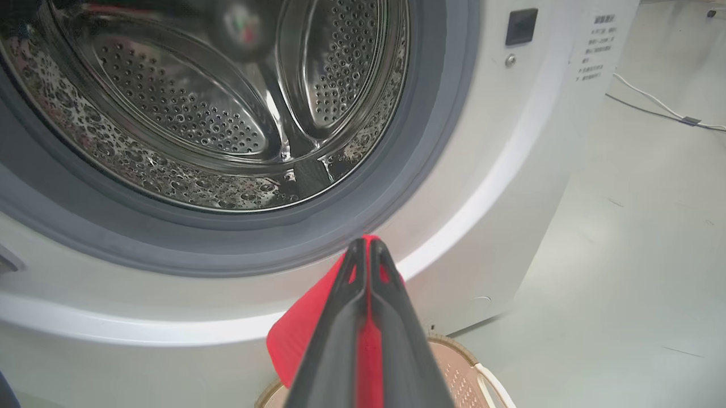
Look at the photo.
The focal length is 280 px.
The surface at (513, 173) or the surface at (597, 323), farther from camera? -> surface at (597, 323)
Figure out the depth difference between the surface at (597, 350) and the closer surface at (174, 262)
Answer in centimetres. Number only. -> 23.6
Of the surface at (613, 35) and the surface at (582, 230), which sits deeper in the scene? -> surface at (582, 230)
What's the distance to the surface at (143, 238) from the camera position (centimetres)? Number only. -> 20.4
Give an estimate of the distance between the surface at (174, 262) and the surface at (513, 173). Answer in centimetres. Number only. -> 29.0
